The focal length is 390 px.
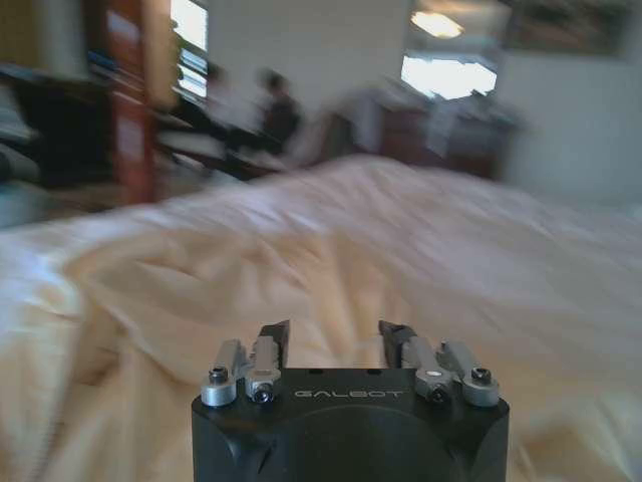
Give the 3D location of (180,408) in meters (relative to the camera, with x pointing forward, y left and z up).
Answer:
(0.322, 0.112, -0.135)

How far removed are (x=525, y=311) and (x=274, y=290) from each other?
347mm

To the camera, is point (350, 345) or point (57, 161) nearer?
point (350, 345)

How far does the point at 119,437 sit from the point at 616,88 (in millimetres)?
3702

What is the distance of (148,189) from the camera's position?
95.5 centimetres

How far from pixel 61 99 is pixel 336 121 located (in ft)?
6.869

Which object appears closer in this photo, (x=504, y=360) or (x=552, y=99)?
(x=504, y=360)

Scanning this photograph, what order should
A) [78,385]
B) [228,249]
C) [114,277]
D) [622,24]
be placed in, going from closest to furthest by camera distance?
[78,385] → [114,277] → [228,249] → [622,24]

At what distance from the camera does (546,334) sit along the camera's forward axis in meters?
0.481

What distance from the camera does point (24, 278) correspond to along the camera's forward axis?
483 mm

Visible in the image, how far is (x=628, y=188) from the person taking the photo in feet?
9.730

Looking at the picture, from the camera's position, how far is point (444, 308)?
531 millimetres

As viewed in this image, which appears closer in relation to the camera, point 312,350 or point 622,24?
point 312,350

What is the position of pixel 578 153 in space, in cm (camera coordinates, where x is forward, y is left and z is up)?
(305.2, -205.6, 71.6)

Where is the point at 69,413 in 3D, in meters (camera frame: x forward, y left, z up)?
(0.311, 0.197, -0.135)

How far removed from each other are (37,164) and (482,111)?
3326 mm

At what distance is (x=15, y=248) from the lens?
0.553 metres

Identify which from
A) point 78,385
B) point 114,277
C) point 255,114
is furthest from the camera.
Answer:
point 255,114

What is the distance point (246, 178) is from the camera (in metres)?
3.854

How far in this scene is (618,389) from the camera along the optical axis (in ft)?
1.277

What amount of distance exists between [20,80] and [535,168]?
388.8 cm

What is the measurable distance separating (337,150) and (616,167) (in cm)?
218.2

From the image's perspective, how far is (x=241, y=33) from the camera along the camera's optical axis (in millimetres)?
4110
